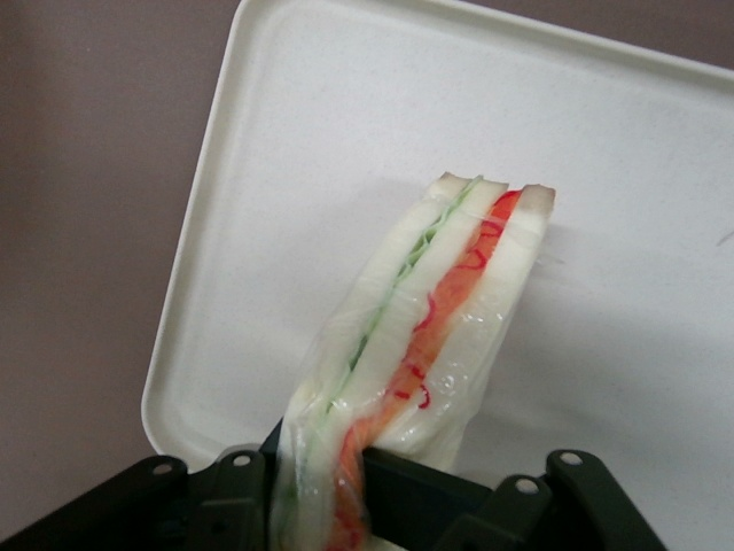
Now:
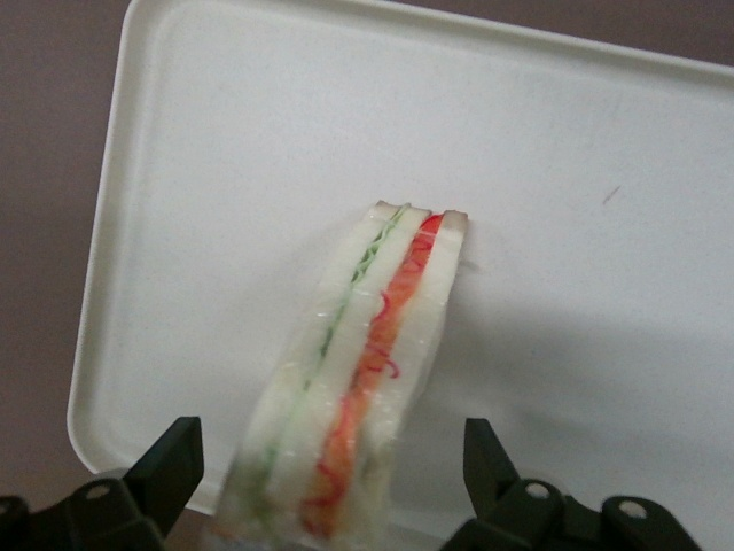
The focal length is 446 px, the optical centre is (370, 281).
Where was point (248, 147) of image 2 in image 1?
[345, 152]
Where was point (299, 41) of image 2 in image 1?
[410, 48]
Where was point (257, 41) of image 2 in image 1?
[365, 45]
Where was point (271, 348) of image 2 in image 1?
hidden
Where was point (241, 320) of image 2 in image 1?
[320, 326]
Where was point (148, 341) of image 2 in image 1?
[225, 336]
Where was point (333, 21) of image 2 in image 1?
[447, 29]
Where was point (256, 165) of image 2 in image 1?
[351, 172]
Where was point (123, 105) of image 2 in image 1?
[224, 100]
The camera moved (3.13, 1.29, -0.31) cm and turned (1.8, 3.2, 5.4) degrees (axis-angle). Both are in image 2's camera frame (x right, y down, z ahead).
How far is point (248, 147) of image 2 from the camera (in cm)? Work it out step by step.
In image 1: (345, 152)
Lens distortion: small
Corrected for the turn = (345, 152) rotated by (-1.8, -3.2, -5.4) degrees = (309, 170)
Shift in x = 309 - 248 = 61 px
Pixels from centre = 309 - 370 = -61 px
Depth = (focal length · move right - pixels from centre · move ahead) / shift = (446 · 3.13 - (-61) · (-0.31)) / 61 = (1395.98 - 18.91) / 61 = 1377.07 / 61 = 22.6 cm
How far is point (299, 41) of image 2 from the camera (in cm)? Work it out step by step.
In image 1: (410, 48)
Lens distortion: small
Corrected for the turn = (410, 48) rotated by (-1.8, -3.2, -5.4) degrees = (364, 64)
Shift in x = 364 - 299 = 65 px
Pixels from centre = 364 - 370 = -6 px
Depth = (focal length · move right - pixels from centre · move ahead) / shift = (446 · 3.13 - (-6) · (-0.31)) / 65 = (1395.98 - 1.86) / 65 = 1394.12 / 65 = 21.4 cm
